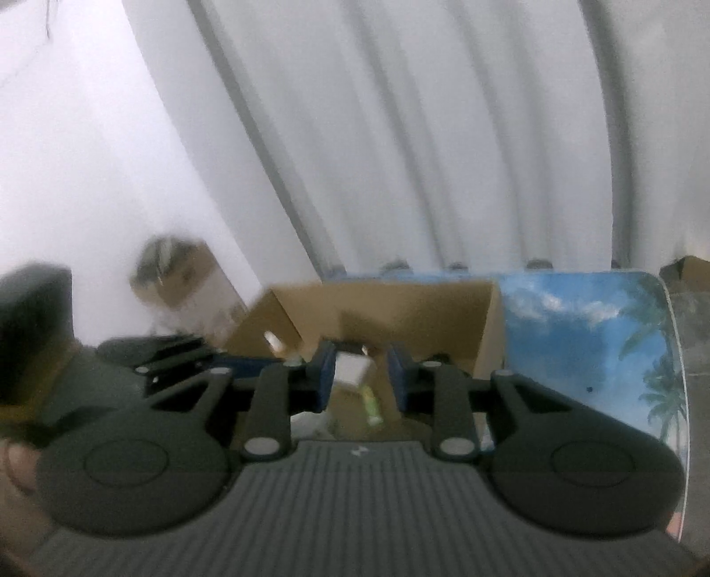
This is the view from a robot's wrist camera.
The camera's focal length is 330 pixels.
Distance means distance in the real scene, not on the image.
The direct distance between the spot at pixel (409, 168) and the spot at pixel (530, 179) works out to 41 cm.
Relative to the camera, the spot at pixel (530, 179) sits at a depth of 86 cm.
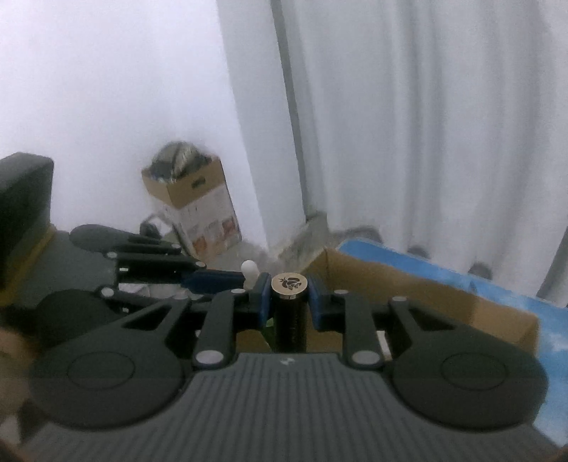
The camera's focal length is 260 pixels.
The direct distance between the spot at pixel (93, 53) and the spot at pixel (214, 235) works out to 125 cm.
Relative to the camera, the spot at pixel (106, 120) sits at a depth of 112 cm.
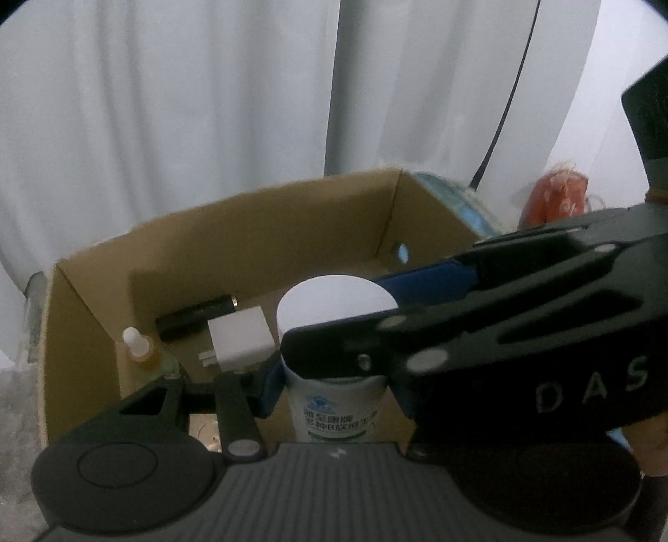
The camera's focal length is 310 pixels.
The direct distance between the spot at pixel (87, 201) and the spot at pixel (325, 238) works out to 96 cm.
Relative to the camera, the spot at pixel (213, 242) sits at a depth of 25 cm.
